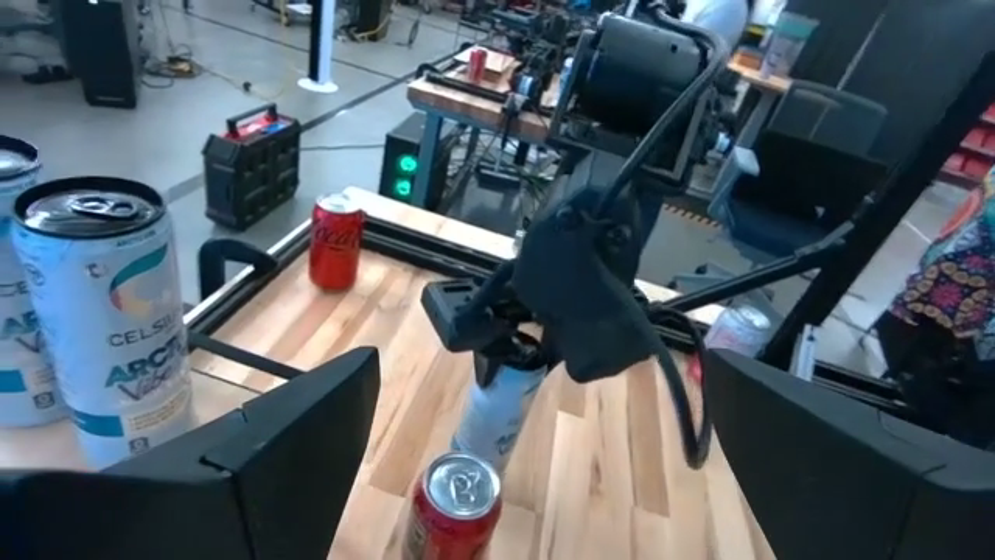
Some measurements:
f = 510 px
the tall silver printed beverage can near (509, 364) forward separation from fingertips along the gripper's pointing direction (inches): 9
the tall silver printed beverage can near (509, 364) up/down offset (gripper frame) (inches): 5 down
